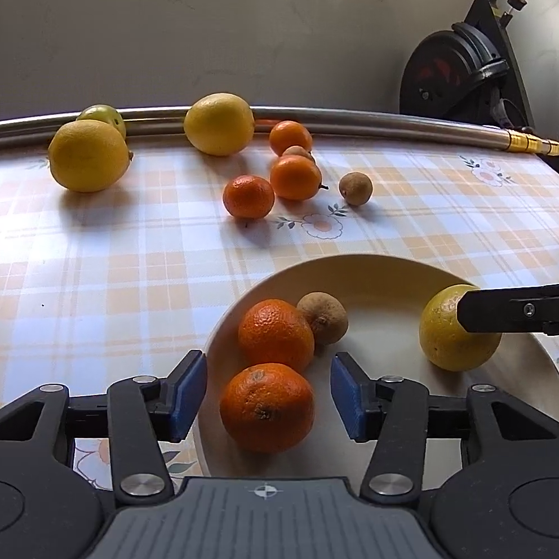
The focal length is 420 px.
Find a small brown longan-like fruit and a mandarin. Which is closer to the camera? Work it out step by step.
Small brown longan-like fruit: at (323, 318), depth ≈ 21.0 cm
Mandarin: at (267, 407), depth ≈ 15.5 cm
Compare the depths: 15.5 < 21.0
Closer: mandarin
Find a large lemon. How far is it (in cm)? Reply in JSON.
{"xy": [89, 156], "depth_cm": 27.8}
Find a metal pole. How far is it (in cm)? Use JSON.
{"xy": [387, 124], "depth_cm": 43.7}
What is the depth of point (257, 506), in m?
0.056
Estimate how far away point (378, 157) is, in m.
0.406
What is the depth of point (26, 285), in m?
0.231
